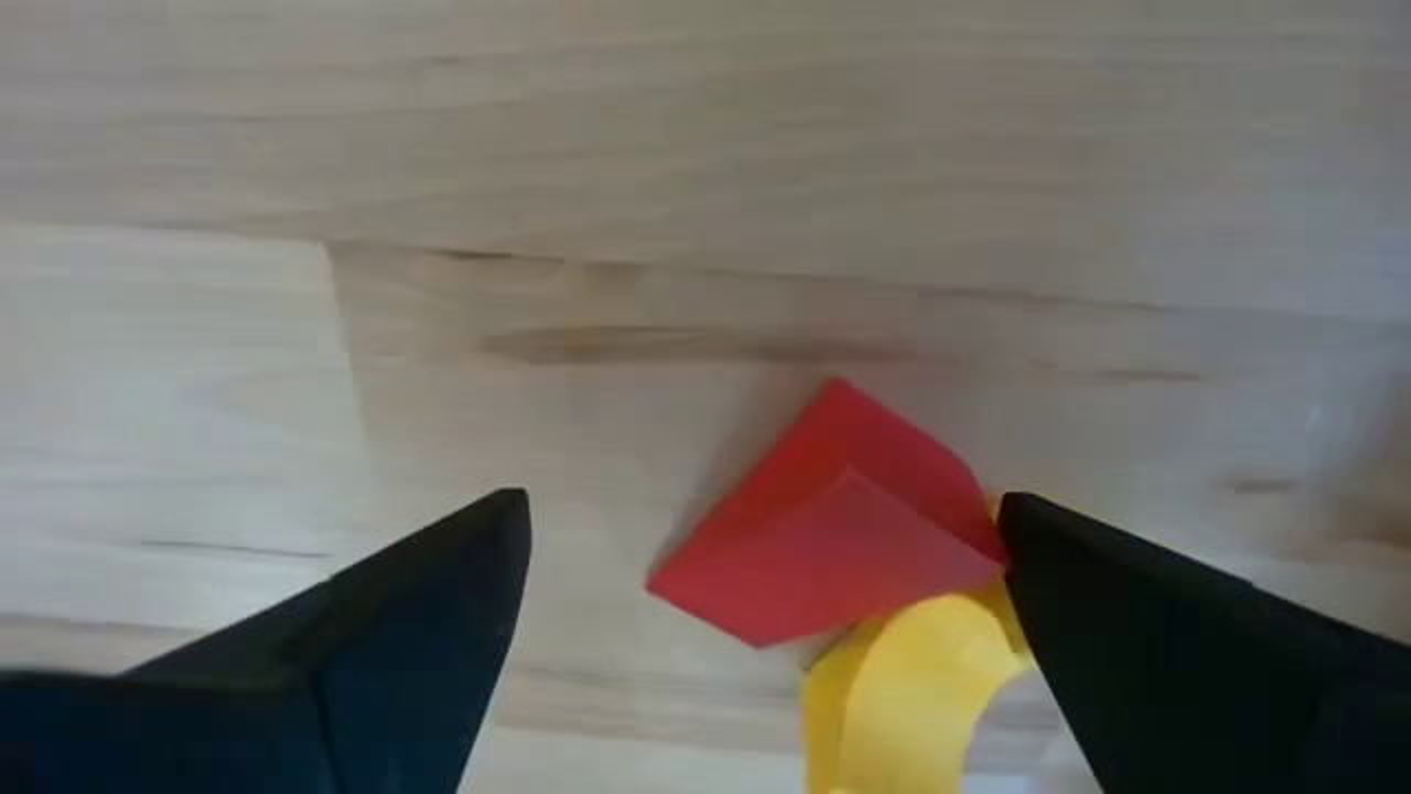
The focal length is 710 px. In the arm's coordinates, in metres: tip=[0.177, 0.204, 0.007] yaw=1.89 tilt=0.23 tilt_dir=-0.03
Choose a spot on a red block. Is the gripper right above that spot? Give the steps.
Red block: at (821, 541)
Going straight down, the gripper lands at: (770, 490)
Gap right in the picture ≈ 0.009 m
Gap up in the picture ≈ -0.005 m
Picture right, in the arm's axes = (cos(yaw), sin(yaw)) = (cos(1.89), sin(1.89)) = (-0.314, 0.949)
Picture up, in the arm's axes = (-sin(yaw), cos(yaw)) = (-0.949, -0.314)
Move = gap right × picture right + gap up × picture up = 0.009 × (-0.314, 0.949) + (-0.005) × (-0.949, -0.314) = (0.002, 0.010) m
Goal = tip + move = (0.177, 0.204) + (0.002, 0.010) = (0.179, 0.214) m
Length of the move = √(0.002² + 0.010²) = 0.010 m
Lined up (within 0.02 m)? 0.010 < 0.02, so yes
